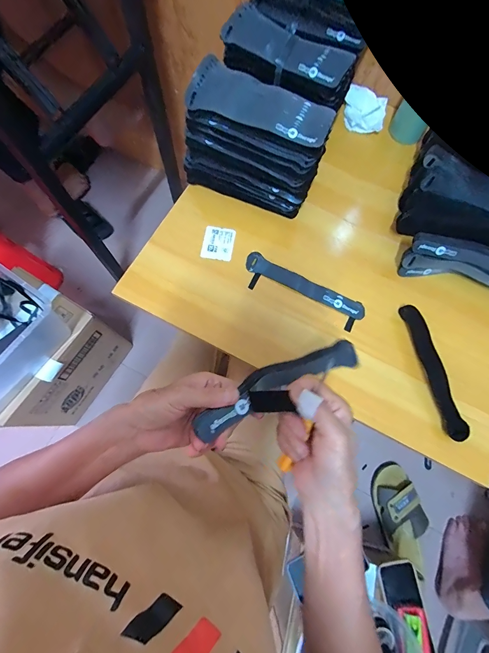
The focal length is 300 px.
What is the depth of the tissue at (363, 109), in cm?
58.0
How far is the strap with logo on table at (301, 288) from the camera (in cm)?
46.9
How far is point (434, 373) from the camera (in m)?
0.427
